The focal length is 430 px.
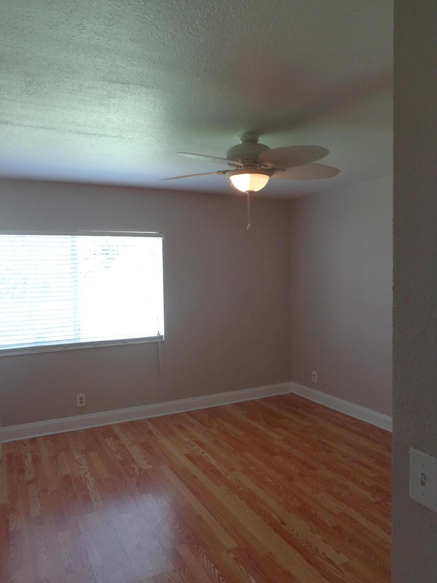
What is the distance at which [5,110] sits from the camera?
7.56 ft

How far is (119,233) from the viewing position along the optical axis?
4.44 metres

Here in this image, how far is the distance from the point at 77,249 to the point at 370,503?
336 centimetres

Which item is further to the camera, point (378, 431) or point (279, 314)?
point (279, 314)

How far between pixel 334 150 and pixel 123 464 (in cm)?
296

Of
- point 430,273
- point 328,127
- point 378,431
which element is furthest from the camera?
point 378,431

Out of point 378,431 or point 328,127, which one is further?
point 378,431

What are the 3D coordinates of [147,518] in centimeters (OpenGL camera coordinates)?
(-45, -144, -272)

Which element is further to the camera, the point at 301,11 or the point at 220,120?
the point at 220,120

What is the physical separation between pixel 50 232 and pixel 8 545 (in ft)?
8.72

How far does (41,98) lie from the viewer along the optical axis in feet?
7.10

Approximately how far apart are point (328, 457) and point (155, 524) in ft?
5.24

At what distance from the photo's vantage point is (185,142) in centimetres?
289

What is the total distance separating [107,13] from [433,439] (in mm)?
1603

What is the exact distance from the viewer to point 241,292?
203 inches

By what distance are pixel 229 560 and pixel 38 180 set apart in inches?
139

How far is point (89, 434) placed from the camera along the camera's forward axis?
4.17 meters

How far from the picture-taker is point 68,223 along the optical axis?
4223mm

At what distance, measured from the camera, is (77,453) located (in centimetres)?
372

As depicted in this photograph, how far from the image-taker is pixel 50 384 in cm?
420

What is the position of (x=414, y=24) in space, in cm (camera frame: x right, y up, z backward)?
(40, 54, -87)

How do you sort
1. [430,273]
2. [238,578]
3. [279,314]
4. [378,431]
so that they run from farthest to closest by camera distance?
[279,314] → [378,431] → [238,578] → [430,273]

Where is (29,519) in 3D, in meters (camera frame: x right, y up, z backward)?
(-1.21, -1.45, -2.72)
